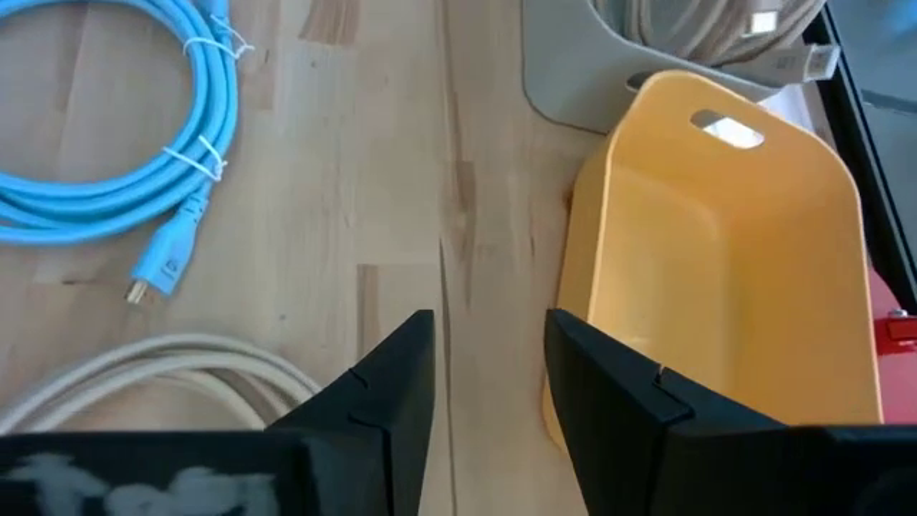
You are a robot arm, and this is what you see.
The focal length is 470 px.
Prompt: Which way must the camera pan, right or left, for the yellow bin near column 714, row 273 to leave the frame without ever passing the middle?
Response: left

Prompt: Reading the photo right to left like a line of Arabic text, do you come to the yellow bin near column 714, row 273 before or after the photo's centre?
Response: before

